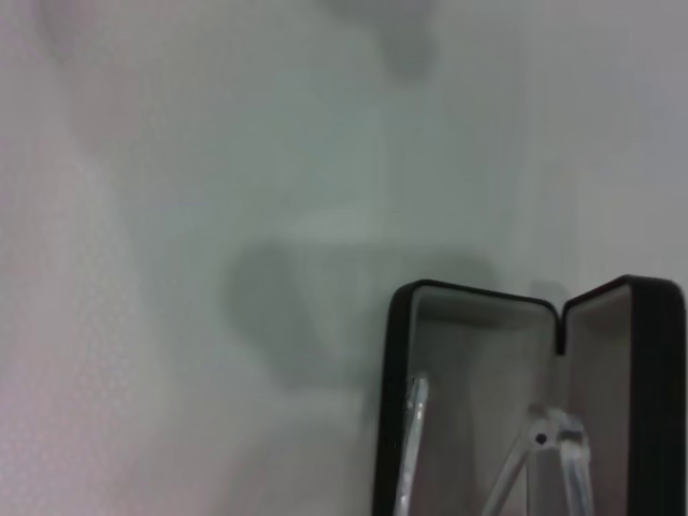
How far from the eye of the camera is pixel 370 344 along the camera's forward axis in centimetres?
23.5

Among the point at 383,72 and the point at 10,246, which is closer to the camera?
the point at 10,246

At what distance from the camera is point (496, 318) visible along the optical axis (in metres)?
0.25

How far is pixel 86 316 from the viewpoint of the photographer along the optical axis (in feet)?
0.65

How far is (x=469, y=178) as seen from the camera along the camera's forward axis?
264mm

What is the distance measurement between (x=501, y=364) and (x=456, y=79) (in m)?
0.12

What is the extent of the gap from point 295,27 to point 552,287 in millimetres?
146

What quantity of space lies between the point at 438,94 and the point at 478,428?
13.3cm

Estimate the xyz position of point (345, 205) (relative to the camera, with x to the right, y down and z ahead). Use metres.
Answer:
(-0.002, -0.020, 0.239)

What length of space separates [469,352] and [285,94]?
117 millimetres

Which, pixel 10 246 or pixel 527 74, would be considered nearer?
pixel 10 246

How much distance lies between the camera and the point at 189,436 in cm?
20.6

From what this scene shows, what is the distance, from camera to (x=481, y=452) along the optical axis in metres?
0.24

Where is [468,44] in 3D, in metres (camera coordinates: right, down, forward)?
(0.050, -0.092, 0.279)

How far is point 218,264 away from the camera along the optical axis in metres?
0.22

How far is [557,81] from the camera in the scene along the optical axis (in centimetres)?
29.3

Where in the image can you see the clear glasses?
(577, 473)

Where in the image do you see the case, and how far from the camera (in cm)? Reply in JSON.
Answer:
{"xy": [392, 355], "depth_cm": 22.9}

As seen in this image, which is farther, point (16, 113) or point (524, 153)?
point (524, 153)
